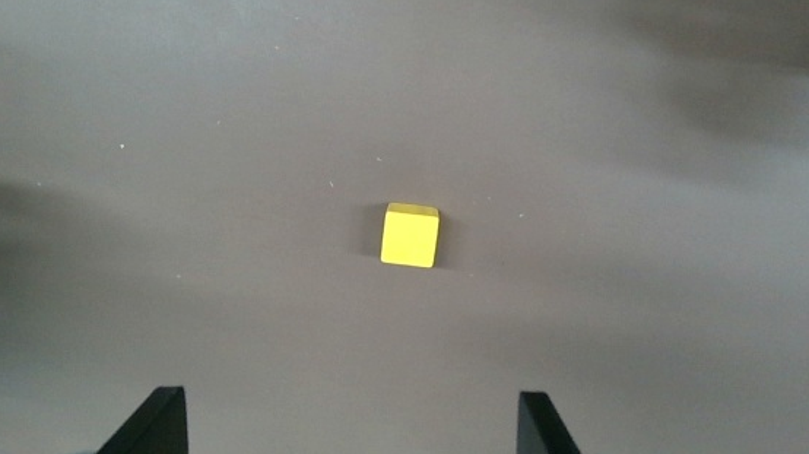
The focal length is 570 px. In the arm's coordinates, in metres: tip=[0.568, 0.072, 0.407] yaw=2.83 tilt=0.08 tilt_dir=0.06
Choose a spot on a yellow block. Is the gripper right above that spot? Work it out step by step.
Yellow block: at (412, 225)
Where the gripper would land: (410, 199)
Error right in the picture ~ 0.003 m
Error up in the picture ~ -0.017 m
Picture right, in the arm's axes = (cos(yaw), sin(yaw)) = (cos(2.83), sin(2.83)) = (-0.952, 0.307)
Picture up, in the arm's axes = (-sin(yaw), cos(yaw)) = (-0.307, -0.952)
Move = error right * picture right + error up * picture up = 0.003 * (-0.952, 0.307) + (-0.017) * (-0.307, -0.952) = (0.002, 0.017) m
Target = tip + move = (0.568, 0.072) + (0.002, 0.017) = (0.570, 0.089) m
Length of the move = sqrt(0.002**2 + 0.017**2) = 0.017 m
Lined up (within 0.02 m)? 0.017 < 0.02, so yes
